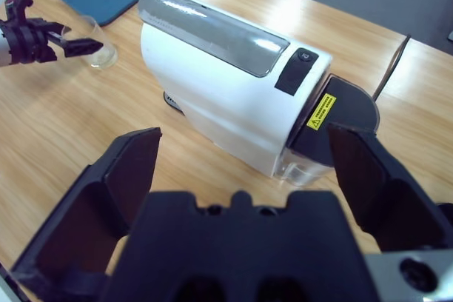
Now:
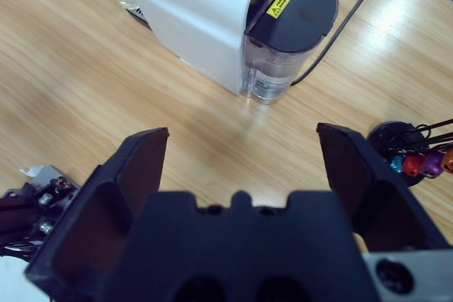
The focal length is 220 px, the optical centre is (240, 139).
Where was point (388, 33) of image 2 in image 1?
[417, 106]
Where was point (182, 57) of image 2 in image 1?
[215, 142]
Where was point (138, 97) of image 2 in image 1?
[173, 182]
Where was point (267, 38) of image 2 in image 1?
[309, 151]
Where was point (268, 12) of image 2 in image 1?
[308, 124]
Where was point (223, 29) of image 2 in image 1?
[264, 140]
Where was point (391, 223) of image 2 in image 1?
on the gripper
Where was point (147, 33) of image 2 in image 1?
[183, 120]
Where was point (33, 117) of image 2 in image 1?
hidden
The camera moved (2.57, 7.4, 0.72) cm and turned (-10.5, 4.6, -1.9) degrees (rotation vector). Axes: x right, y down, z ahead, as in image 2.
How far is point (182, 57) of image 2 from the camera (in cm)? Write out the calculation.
In image 1: (215, 142)
Lens distortion: small
With the camera's turn undone = (215, 142) rotated by (10.5, -4.6, 1.9) degrees = (197, 100)
Disparity in y = 100 - 57 = 43 px
Pixels from centre = 100 - 139 = -39 px
Depth = (focal length · move down - pixels from centre · move ahead) / disparity = (220 · 7.4 - (-39) · 0.72) / 43 = (1628 - (-28.08)) / 43 = 1656.08 / 43 = 38.5 cm
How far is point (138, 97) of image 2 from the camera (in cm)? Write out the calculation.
In image 1: (173, 182)
Lens distortion: small
With the camera's turn undone = (173, 182) rotated by (10.5, -4.6, 1.9) degrees = (154, 139)
Disparity in y = 139 - 97 = 42 px
Pixels from centre = 139 - 139 = 0 px
Depth = (focal length · move down - pixels from centre · move ahead) / disparity = (220 · 7.4 - 0 · 0.72) / 42 = (1628 - 0) / 42 = 1628 / 42 = 38.8 cm
